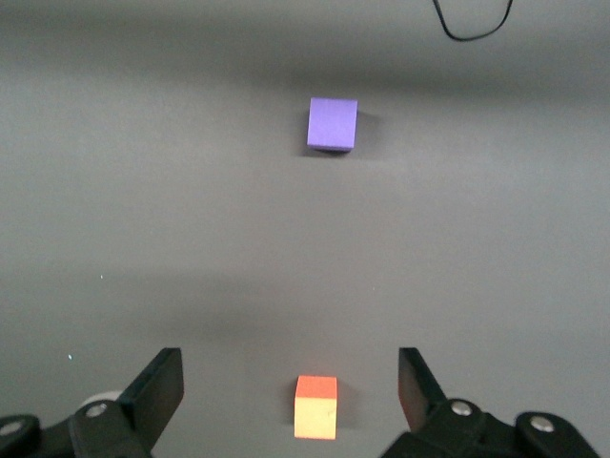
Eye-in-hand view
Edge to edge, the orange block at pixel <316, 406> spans 6 cm.
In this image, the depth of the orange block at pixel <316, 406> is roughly 52 cm.
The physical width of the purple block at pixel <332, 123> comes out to 6 cm.
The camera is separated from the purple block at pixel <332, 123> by 47 cm.
